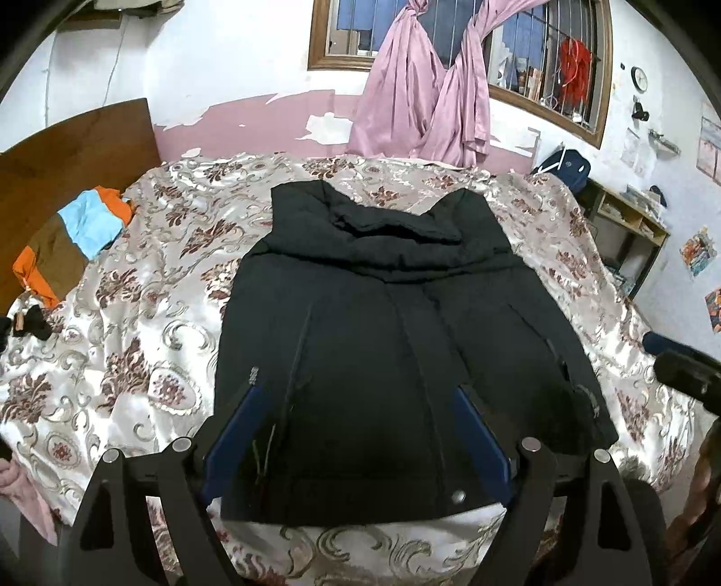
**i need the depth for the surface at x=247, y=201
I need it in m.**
Around 0.603 meters.

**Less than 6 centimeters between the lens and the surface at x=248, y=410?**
no

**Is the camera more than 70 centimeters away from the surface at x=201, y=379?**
no

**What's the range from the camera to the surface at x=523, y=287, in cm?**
That's 41.5 centimeters.

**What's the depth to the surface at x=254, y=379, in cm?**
26.3 centimeters, roughly.

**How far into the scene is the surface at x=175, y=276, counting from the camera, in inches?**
17.5 inches.

